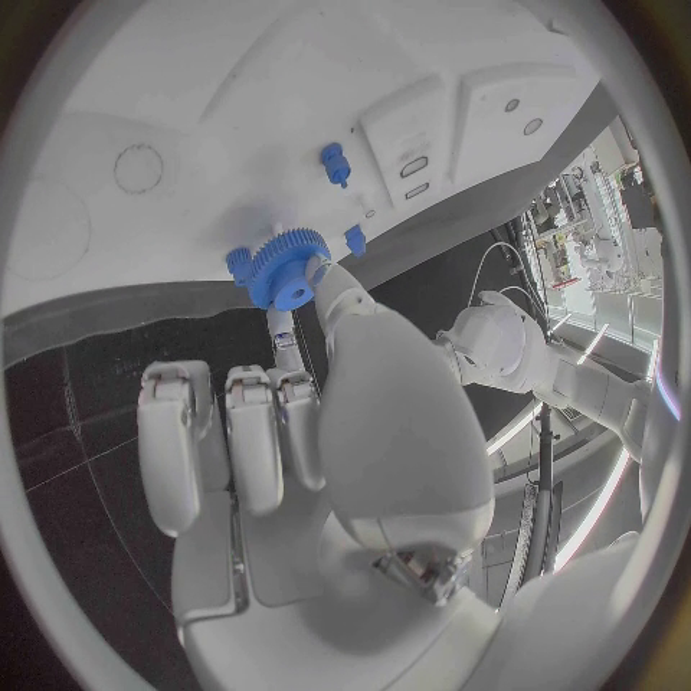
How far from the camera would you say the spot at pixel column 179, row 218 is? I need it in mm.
83 millimetres or so.
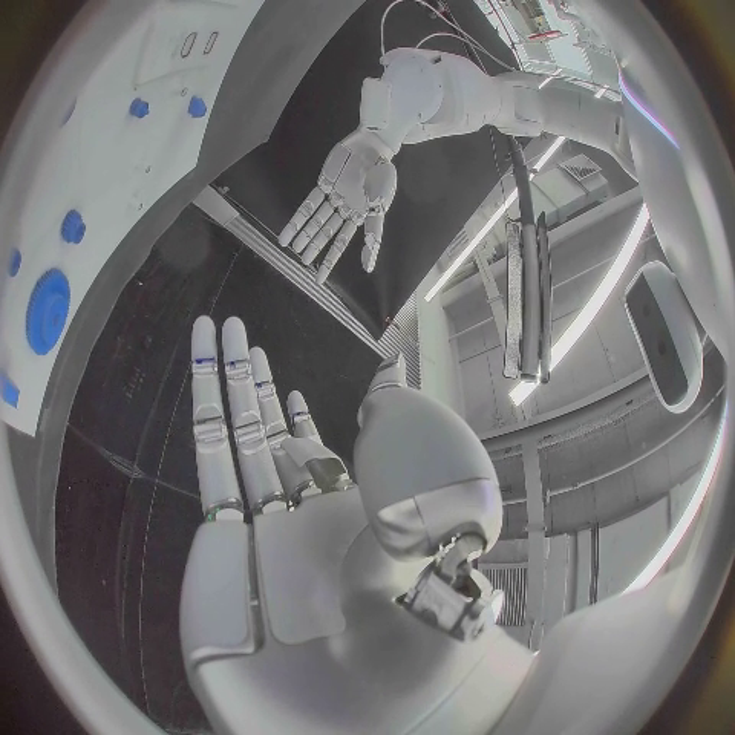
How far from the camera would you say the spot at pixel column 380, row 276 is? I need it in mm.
1170 millimetres or so.
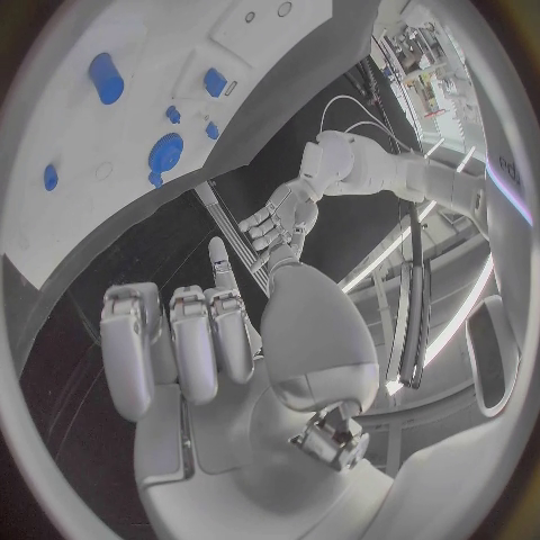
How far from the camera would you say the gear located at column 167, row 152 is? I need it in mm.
175 millimetres or so.
